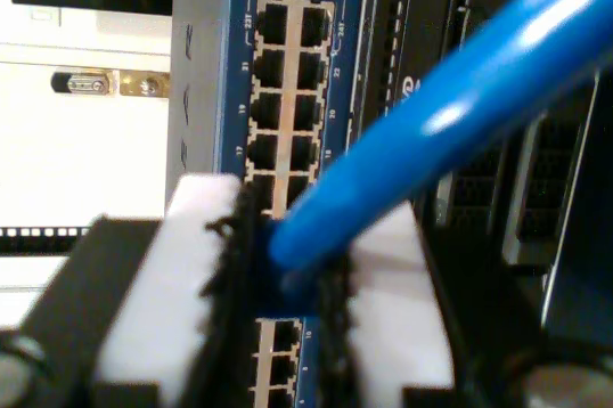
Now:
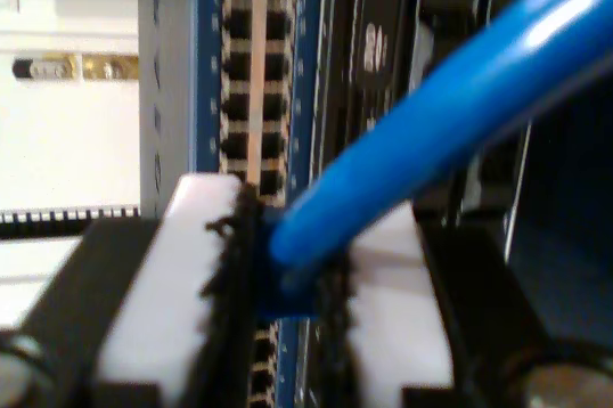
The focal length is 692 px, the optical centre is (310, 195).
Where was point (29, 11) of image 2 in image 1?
[70, 26]
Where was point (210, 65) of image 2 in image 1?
[238, 110]
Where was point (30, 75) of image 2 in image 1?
[68, 89]
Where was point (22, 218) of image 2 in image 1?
[49, 232]
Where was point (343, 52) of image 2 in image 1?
[377, 103]
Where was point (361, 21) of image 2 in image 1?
[399, 70]
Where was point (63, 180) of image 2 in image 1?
[93, 193]
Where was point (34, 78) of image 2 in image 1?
[72, 91]
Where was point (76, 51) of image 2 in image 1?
[115, 68]
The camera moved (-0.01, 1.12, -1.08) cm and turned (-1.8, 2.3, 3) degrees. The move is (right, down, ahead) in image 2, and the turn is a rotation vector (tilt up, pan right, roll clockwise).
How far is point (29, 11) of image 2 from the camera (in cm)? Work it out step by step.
In image 1: (70, 26)
Lens distortion: small
With the camera's turn undone = (70, 26) rotated by (1.8, -2.3, -3) degrees = (27, 14)
Parallax in y = 14 - 11 = 3 px, too small to triangulate
Estimated depth ~ 219.9 cm
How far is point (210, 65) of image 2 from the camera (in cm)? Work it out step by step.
In image 1: (238, 110)
Lens distortion: small
With the camera's turn undone = (238, 110) rotated by (1.8, -2.3, -3) degrees = (204, 92)
Parallax in y = 92 - 65 = 27 px
Pixels from centre = 92 - 195 = -103 px
Depth = (focal length * move down - pixels from centre * move ahead) / parallax = (692 * 1.12 - (-103) * (-1.08)) / 27 = (775.04 - 111.24) / 27 = 663.8 / 27 = 24.6 cm
